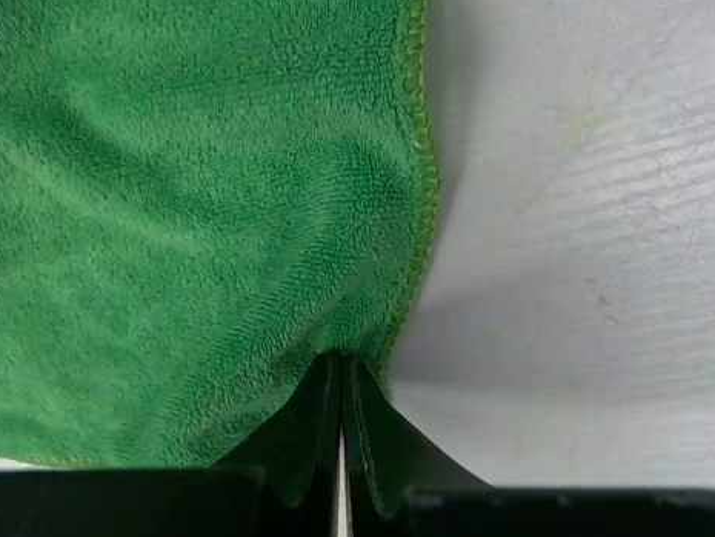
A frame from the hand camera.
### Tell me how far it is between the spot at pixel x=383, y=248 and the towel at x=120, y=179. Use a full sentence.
Measured point to point, the spot at pixel x=383, y=248 and the towel at x=120, y=179 are 6.1 centimetres apart.

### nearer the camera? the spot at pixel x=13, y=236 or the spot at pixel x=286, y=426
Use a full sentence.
Between the spot at pixel x=286, y=426 and the spot at pixel x=13, y=236, the nearer to the camera turns out to be the spot at pixel x=286, y=426.

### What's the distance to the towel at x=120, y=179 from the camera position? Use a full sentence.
The towel at x=120, y=179 lies at roughly 13.7 centimetres from the camera.

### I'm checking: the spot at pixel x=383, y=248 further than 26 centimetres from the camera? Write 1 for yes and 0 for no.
0

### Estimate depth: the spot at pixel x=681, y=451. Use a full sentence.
The scene depth at the spot at pixel x=681, y=451 is 14.2 centimetres.

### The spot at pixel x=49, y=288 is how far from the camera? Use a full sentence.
The camera is separated from the spot at pixel x=49, y=288 by 15.7 centimetres.

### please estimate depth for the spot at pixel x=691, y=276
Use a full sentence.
From where the picture was taken, the spot at pixel x=691, y=276 is about 12.5 centimetres away.

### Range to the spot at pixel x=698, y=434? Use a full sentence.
In camera coordinates, the spot at pixel x=698, y=434 has a depth of 14.0 centimetres.

